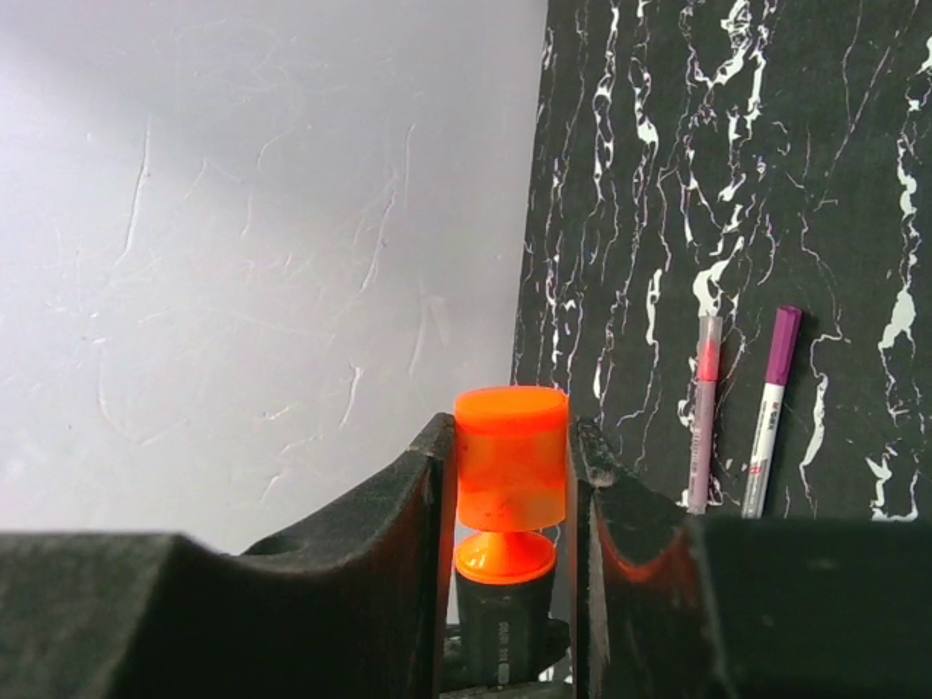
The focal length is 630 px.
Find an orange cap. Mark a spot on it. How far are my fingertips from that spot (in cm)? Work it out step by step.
Where the fingertips would meet: pixel (513, 431), depth: about 14.9 cm
Orange cap: pixel (508, 415), depth: about 14.1 cm
Ahead = object depth - fingertip depth = 14.1 - 14.9 = -0.8 cm
Right of the fingertips: about -0.1 cm
Down from the fingertips: about -0.4 cm
Distance = sqrt(ahead^2 + right^2 + down^2) = sqrt((-0.8)^2 + (-0.1)^2 + (-0.4)^2) = 0.9 cm
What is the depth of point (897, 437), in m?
0.284
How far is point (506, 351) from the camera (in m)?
0.635
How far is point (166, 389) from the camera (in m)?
0.518
